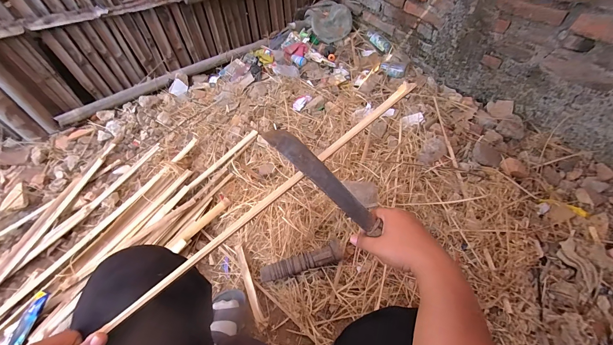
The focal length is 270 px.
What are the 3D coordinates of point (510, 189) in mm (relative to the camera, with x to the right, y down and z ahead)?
(634, 53, 853)

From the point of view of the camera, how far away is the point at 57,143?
39.82 inches

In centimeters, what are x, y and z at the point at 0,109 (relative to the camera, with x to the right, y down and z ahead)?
(-101.4, -21.0, 91.0)

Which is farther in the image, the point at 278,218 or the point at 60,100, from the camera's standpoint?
the point at 60,100

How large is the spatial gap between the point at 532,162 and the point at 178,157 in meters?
1.26

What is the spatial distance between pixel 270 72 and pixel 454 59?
0.80 metres

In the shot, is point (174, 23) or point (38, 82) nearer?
point (38, 82)

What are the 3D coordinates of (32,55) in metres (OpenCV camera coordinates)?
(-0.903, -0.386, 0.903)

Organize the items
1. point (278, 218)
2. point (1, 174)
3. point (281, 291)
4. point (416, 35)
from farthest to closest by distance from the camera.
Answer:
point (416, 35) > point (1, 174) > point (278, 218) > point (281, 291)

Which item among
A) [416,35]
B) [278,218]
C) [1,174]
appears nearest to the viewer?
[278,218]

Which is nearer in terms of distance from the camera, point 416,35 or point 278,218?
point 278,218

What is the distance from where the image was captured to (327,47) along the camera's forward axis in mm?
1375

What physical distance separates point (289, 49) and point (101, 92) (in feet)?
2.73

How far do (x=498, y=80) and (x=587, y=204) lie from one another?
526mm

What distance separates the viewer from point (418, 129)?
103.0cm

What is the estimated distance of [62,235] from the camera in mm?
855

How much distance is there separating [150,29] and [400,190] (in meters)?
1.13

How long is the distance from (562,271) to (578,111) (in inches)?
23.32

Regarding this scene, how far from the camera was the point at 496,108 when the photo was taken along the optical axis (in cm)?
109.7

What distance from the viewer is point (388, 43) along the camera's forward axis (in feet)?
4.28

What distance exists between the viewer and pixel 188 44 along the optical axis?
120.1 centimetres

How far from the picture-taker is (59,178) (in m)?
0.94

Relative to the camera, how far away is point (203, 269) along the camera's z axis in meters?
0.83
